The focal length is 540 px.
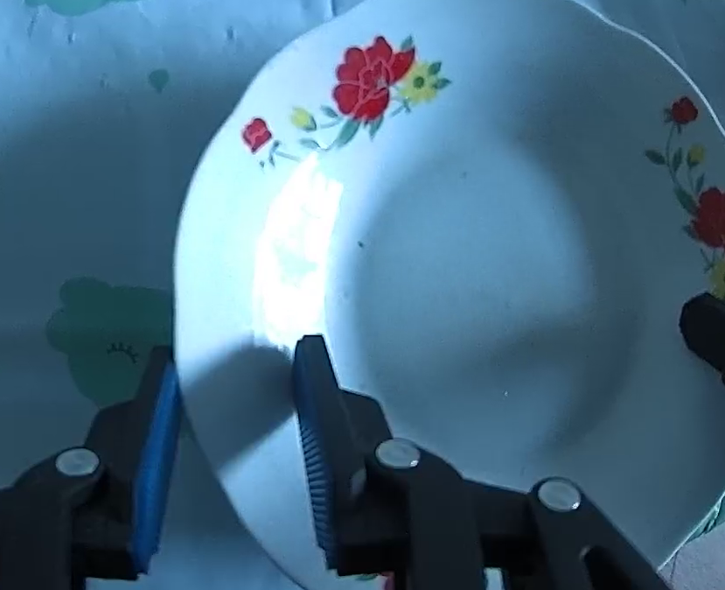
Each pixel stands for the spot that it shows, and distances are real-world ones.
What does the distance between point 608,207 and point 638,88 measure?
0.038 metres

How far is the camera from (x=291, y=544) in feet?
0.359

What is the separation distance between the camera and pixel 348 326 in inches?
5.64

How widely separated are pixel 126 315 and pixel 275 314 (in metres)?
0.064

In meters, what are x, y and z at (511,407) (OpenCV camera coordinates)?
(0.045, 0.034, 0.154)

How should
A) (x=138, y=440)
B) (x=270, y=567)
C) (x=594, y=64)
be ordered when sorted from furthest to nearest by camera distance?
(x=270, y=567)
(x=594, y=64)
(x=138, y=440)

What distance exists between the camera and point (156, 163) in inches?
6.48

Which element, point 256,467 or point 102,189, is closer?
point 256,467

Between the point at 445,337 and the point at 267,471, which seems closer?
the point at 267,471

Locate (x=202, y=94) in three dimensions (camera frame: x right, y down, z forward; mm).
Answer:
(-54, -69, 169)

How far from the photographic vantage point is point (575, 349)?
0.515 ft

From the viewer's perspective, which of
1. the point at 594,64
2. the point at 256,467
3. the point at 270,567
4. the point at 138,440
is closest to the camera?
the point at 138,440

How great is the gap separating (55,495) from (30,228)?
0.417ft

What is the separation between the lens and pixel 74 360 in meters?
0.157

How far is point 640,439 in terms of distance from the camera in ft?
0.487

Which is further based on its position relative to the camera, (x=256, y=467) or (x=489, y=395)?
(x=489, y=395)

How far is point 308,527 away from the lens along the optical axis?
0.113 meters

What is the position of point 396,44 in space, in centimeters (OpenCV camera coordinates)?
(1.1, -6.5, 13.1)

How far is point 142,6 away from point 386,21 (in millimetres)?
103

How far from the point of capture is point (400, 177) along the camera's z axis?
14.7 cm

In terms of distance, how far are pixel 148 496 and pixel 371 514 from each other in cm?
3.3

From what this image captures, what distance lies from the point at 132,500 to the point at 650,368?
150mm

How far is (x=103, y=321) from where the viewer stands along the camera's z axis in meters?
0.159
